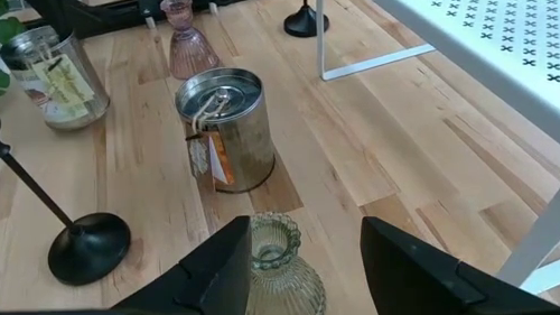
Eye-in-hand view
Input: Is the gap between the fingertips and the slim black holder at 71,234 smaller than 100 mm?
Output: No.
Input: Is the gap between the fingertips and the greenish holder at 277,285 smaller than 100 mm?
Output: No.
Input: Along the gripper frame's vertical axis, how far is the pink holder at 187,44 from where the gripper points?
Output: 42 mm up.
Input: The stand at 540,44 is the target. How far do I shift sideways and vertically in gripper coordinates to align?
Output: 138 mm to the right and 50 mm up.
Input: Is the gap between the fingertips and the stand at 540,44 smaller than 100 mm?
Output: No.
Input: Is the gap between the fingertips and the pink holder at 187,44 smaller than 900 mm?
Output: Yes.
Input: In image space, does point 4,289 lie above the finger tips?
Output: No.
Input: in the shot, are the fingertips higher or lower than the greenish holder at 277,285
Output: Higher.
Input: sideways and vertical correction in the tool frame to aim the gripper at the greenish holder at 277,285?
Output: 11 mm to the left and 95 mm down.
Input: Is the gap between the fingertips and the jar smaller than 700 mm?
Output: Yes.
